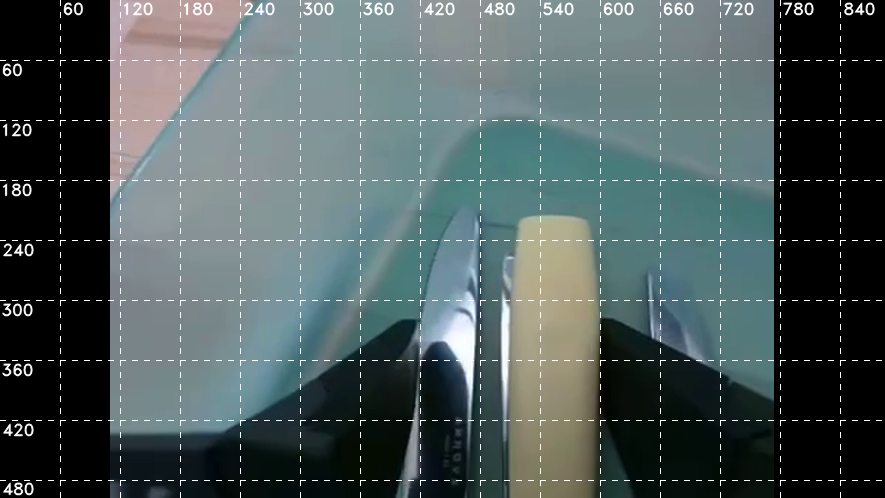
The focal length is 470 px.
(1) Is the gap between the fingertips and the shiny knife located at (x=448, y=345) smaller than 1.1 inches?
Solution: Yep
